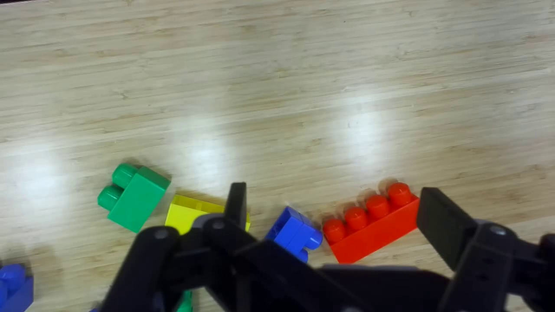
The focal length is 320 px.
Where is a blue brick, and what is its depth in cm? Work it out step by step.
Location: (292, 232)
Edges: (275, 221), (317, 248)
Span in pixels = √((317 − 275)² + (248 − 221)²) = 50 px
True span ≈ 6.3 cm
Depth = focal length × true span ÷ span in pixels = 320 × 6.3 ÷ 50 = 40.3 cm
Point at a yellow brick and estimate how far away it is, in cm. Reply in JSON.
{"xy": [187, 214], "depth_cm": 36.5}
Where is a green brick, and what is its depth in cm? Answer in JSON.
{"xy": [141, 197], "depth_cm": 35.2}
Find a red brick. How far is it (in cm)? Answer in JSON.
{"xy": [377, 232], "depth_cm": 40.4}
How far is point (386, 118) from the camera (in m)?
0.402
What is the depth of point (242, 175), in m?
0.397
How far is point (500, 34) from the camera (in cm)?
39.5
